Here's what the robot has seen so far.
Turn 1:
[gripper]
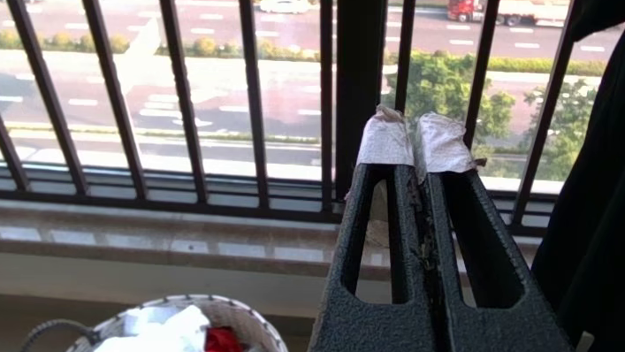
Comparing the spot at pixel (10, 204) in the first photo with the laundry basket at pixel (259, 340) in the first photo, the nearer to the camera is the laundry basket at pixel (259, 340) in the first photo.
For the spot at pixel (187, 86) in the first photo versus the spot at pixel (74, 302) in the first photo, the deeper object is the spot at pixel (74, 302) in the first photo.
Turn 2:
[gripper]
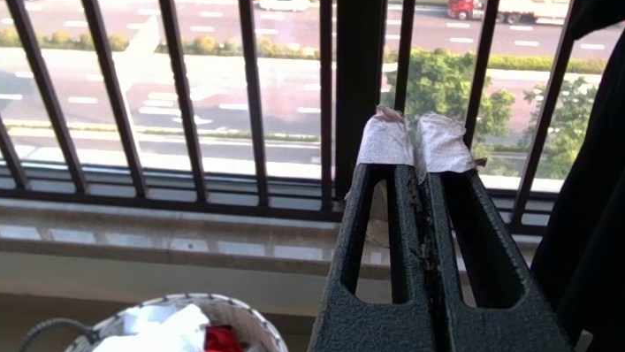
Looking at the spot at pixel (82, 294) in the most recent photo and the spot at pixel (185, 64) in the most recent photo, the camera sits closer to the spot at pixel (185, 64) in the most recent photo.
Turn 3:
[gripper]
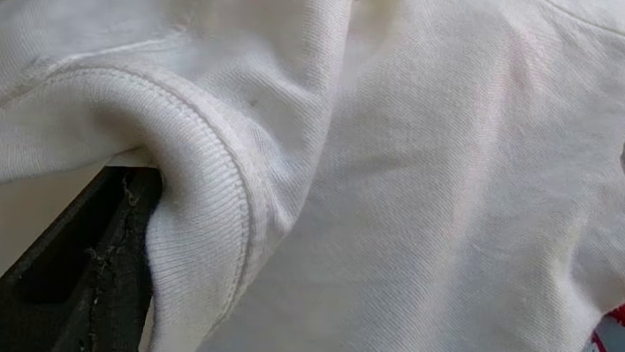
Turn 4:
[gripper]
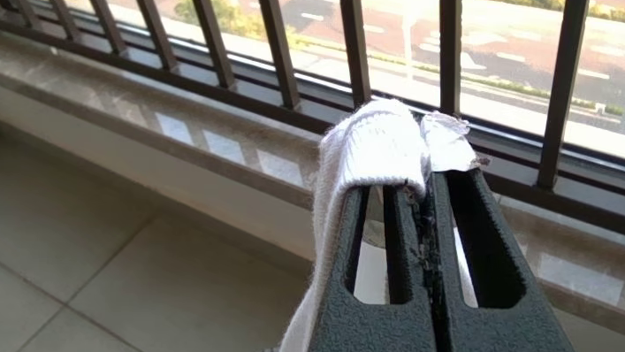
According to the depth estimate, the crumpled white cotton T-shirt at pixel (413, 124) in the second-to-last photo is fifteen centimetres from the camera.
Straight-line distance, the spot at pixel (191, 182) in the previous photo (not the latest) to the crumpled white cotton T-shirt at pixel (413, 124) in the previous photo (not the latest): six centimetres.
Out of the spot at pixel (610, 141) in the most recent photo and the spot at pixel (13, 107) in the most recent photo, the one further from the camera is the spot at pixel (13, 107) in the most recent photo.
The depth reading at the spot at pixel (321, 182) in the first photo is one hundred twenty-two centimetres.
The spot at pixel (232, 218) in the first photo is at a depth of one hundred twenty-seven centimetres.
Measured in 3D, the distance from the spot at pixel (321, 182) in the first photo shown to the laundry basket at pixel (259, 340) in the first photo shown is fifty-seven centimetres.
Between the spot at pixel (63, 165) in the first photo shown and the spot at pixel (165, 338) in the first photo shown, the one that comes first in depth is the spot at pixel (165, 338) in the first photo shown.
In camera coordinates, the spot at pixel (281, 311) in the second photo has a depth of one hundred forty-one centimetres.
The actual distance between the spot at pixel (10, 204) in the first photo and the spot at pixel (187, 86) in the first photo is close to fifty-seven centimetres.
